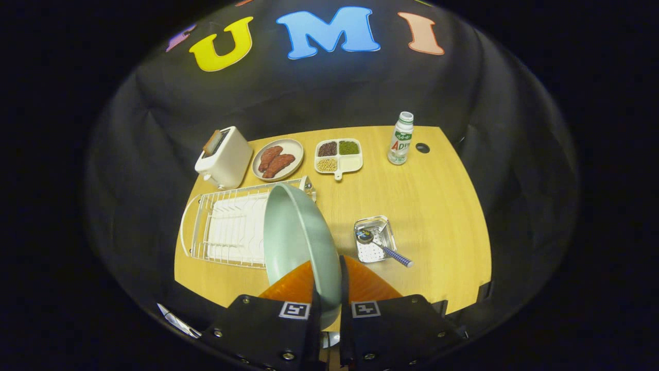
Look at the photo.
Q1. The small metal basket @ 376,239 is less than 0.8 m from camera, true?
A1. Yes.

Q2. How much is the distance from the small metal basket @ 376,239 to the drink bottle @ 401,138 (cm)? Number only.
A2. 31.0

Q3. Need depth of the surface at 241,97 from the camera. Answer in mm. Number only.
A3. 515

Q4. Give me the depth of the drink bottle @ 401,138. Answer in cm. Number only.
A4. 40.6

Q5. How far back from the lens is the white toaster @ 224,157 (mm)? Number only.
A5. 453

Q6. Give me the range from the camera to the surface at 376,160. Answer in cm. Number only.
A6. 53.2

